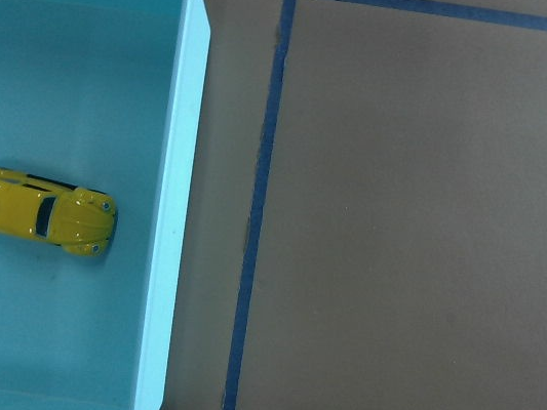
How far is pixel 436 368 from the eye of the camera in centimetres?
36.5

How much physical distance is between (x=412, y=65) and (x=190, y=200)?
20.1 cm

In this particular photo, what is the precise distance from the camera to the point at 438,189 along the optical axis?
363mm

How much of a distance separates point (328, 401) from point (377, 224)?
0.469ft

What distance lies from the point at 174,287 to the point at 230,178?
9.3 centimetres

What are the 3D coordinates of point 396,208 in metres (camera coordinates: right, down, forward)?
(0.096, 0.003, 0.365)

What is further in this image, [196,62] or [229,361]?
[229,361]

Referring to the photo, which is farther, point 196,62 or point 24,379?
point 24,379

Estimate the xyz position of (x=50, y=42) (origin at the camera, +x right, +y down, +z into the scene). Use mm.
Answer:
(-170, -124, 370)

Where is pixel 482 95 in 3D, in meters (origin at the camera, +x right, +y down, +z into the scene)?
(0.162, -0.084, 0.360)

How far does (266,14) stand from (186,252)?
195mm

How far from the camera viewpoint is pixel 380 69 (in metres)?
0.36

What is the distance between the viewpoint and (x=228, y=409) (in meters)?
0.37

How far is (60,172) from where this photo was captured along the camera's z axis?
374 mm

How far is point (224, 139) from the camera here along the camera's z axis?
1.216 ft

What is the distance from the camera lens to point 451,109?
14.23 inches

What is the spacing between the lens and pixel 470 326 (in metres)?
0.36

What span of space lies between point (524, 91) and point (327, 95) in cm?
15.2

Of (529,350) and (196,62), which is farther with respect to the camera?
(529,350)

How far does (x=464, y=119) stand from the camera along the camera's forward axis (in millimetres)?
361

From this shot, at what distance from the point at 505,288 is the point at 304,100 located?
0.21 metres
